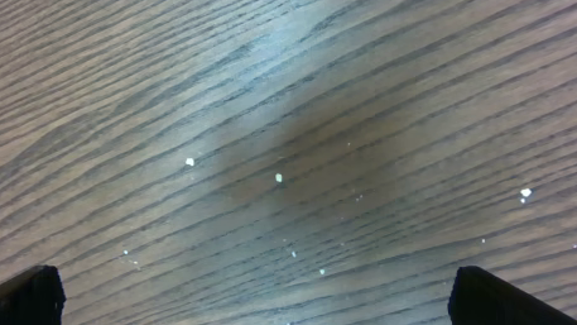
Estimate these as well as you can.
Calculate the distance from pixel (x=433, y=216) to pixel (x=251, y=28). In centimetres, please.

about 12.6 cm

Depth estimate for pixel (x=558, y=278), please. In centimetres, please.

about 21.0 cm

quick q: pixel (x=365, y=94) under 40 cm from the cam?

yes

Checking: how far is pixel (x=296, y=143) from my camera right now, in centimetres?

about 20.1 cm

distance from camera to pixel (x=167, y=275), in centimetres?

about 21.7 cm

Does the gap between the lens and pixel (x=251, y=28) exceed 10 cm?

yes

